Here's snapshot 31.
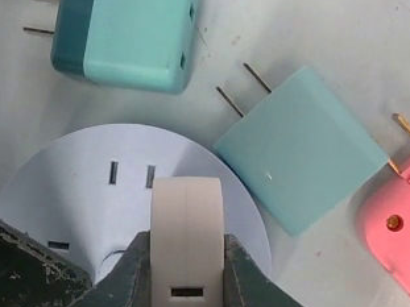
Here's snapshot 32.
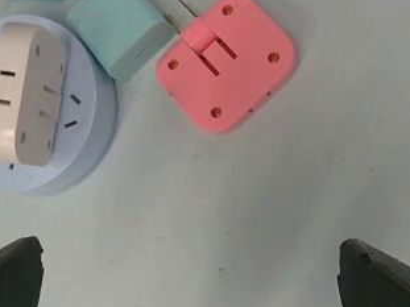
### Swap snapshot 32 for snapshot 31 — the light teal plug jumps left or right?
Right.

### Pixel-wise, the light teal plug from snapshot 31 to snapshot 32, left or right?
Left.

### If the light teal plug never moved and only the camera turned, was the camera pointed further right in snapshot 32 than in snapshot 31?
Yes.

